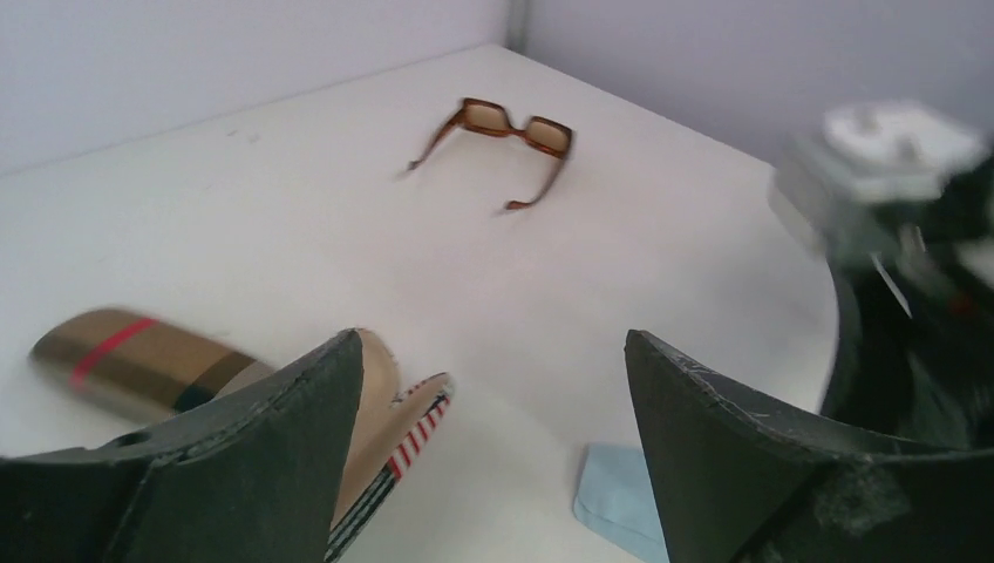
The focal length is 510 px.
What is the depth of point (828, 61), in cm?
59.4
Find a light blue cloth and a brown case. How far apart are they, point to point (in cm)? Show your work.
Light blue cloth: pixel (615, 501), depth: about 30.4 cm
Brown case: pixel (147, 368), depth: about 29.4 cm
Gap across the image: about 28.9 cm
Depth gap = 30.4 - 29.4 = 1.0 cm
Straight-line distance = sqrt(gap across the image^2 + depth gap^2) = sqrt(28.9^2 + 1.0^2) = 28.9 cm
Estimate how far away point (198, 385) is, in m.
0.291
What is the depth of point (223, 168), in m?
0.512
